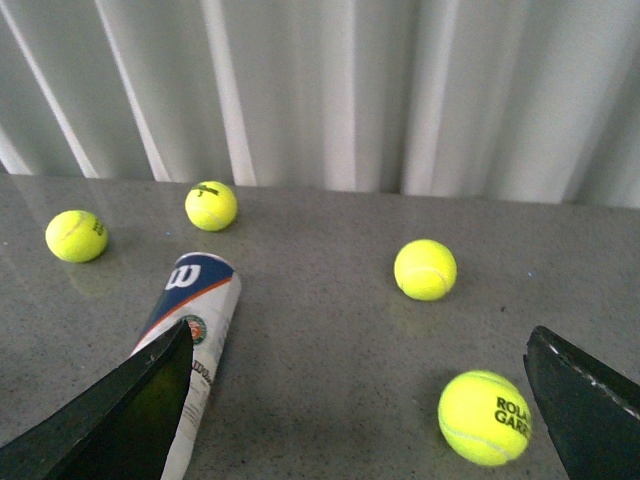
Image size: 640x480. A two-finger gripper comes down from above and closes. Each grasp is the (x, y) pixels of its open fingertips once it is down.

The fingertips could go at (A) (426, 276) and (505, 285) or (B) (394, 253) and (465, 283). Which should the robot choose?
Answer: B

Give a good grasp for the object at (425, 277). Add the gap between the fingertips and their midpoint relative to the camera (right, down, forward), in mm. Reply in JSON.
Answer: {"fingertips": [[395, 256], [457, 290]], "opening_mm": 81, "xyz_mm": [117, 31, 448]}

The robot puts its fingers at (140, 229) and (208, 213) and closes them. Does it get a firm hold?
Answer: No

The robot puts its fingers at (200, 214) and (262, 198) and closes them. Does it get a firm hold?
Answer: No

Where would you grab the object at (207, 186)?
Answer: [[179, 213], [243, 200]]

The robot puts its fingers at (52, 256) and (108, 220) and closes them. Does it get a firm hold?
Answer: Yes

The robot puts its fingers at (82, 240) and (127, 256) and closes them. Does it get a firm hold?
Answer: No

